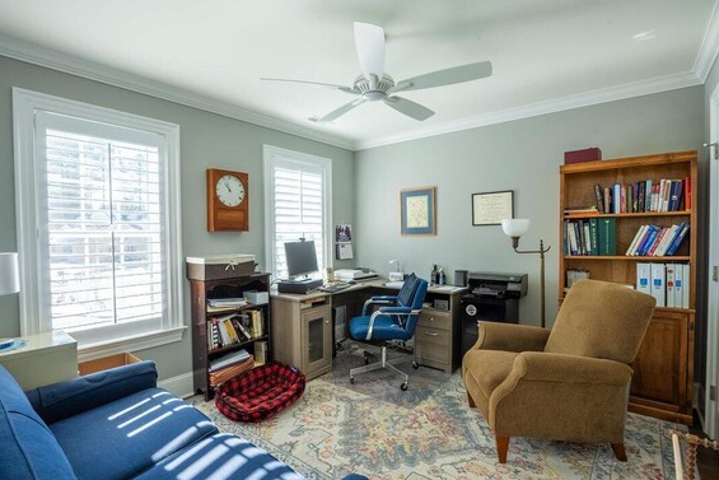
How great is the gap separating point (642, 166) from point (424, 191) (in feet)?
6.62

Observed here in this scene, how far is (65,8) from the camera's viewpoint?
1905mm

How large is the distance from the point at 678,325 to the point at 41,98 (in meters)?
4.58

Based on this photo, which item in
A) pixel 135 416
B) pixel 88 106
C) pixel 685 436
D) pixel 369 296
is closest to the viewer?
pixel 685 436

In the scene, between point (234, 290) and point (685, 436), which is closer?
point (685, 436)

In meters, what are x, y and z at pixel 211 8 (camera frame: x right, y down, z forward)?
(-0.79, -1.24, 1.93)

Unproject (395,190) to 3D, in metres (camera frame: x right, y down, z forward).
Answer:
(0.44, -0.62, 4.46)

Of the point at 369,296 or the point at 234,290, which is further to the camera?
the point at 369,296

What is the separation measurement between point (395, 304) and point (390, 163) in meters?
1.86

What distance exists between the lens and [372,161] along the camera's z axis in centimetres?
467

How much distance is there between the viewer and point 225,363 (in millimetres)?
3028

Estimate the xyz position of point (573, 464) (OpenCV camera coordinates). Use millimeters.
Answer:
(1240, 1298, 2062)

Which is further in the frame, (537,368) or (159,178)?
(159,178)

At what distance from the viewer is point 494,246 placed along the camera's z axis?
12.3ft

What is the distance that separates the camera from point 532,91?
3.10 meters

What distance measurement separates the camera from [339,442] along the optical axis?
2319 mm

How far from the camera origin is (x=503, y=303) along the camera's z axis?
10.8ft

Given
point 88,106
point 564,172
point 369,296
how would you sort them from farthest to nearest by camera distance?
point 369,296 → point 564,172 → point 88,106

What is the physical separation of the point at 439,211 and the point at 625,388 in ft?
8.08

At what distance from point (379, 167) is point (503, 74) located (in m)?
2.05

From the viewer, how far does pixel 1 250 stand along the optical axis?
2.21 metres

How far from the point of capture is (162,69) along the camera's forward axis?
2.62m

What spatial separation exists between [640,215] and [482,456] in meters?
2.15
